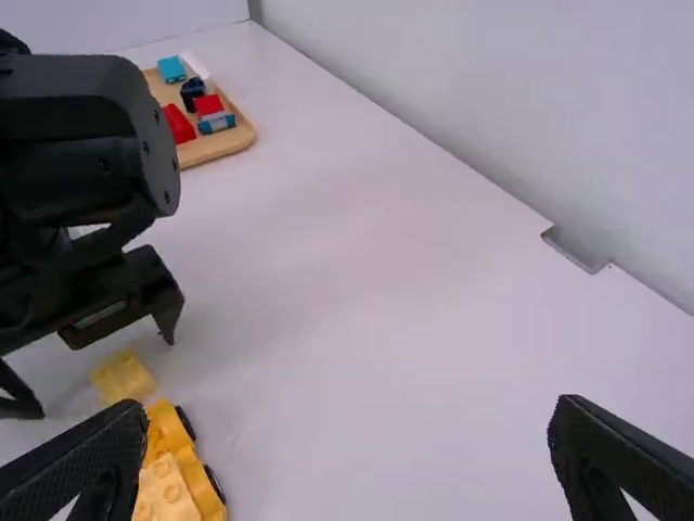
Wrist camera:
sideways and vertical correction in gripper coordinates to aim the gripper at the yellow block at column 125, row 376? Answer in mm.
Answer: left 166, then down 136
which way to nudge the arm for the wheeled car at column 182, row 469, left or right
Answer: left
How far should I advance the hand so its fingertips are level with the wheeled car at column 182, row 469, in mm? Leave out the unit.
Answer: 104
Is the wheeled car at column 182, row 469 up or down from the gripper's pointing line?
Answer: down
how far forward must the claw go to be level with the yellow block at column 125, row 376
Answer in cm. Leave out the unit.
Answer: 17.3
